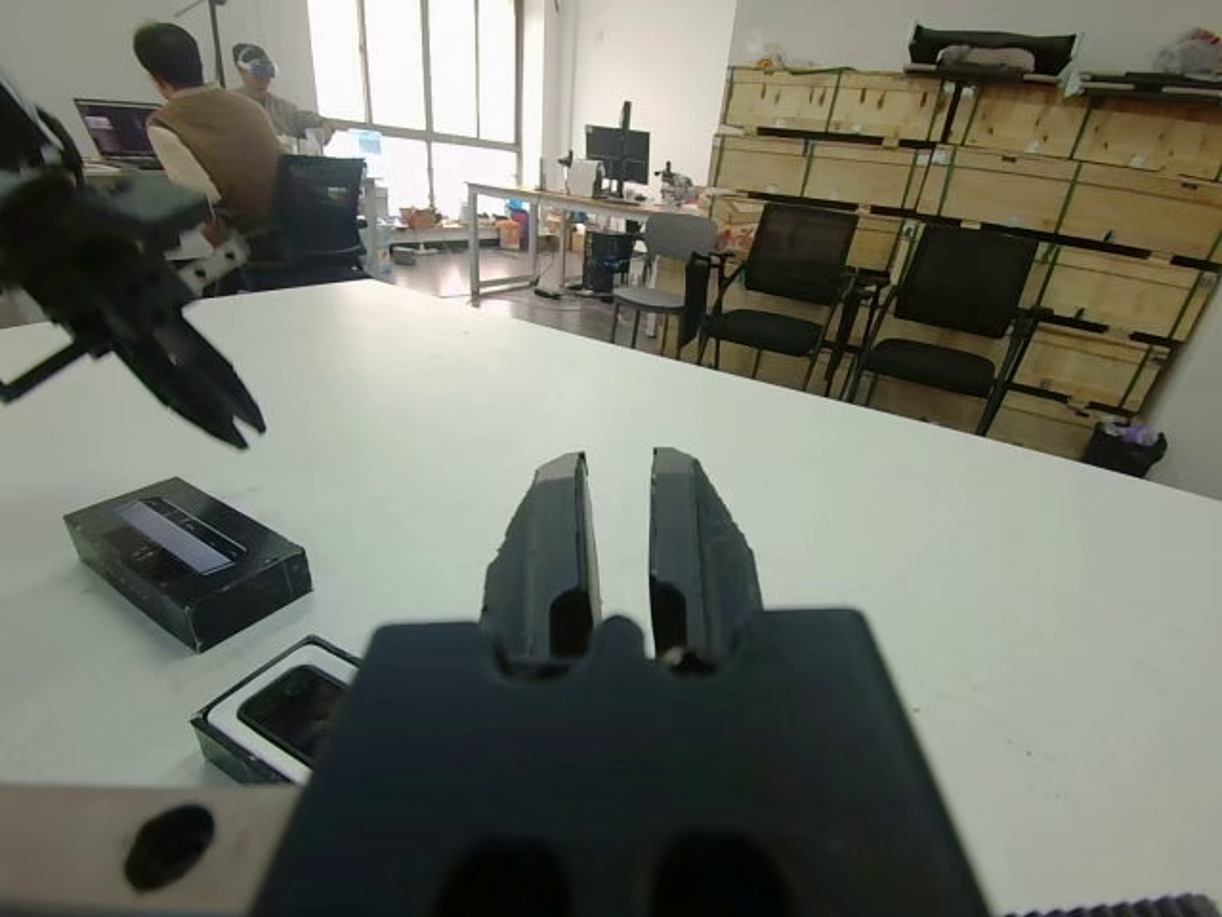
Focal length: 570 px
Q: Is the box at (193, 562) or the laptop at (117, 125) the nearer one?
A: box
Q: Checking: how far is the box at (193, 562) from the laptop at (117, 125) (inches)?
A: 115.3
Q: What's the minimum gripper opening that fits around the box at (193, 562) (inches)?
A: 2.5
